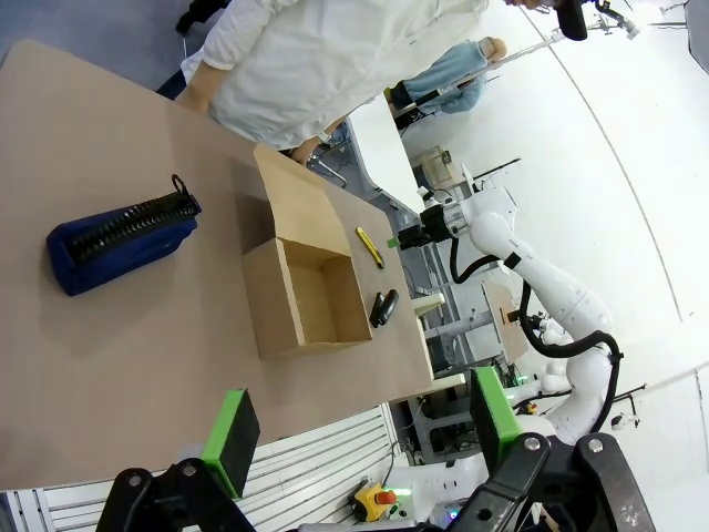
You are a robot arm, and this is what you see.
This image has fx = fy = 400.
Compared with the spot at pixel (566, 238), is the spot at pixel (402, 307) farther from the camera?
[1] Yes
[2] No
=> 2
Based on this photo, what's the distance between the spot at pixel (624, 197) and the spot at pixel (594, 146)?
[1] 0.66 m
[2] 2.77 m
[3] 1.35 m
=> 1
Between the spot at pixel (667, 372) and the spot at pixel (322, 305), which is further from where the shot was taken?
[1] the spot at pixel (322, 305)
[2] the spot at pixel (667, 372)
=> 2
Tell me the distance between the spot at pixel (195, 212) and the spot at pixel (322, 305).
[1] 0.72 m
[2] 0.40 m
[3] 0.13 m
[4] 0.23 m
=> 2
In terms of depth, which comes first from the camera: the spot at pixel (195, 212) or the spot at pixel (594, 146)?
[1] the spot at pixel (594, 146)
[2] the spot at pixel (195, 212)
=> 2
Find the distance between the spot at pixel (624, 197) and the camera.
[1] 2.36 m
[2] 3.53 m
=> 2
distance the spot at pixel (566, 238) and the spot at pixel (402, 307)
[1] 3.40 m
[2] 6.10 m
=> 1
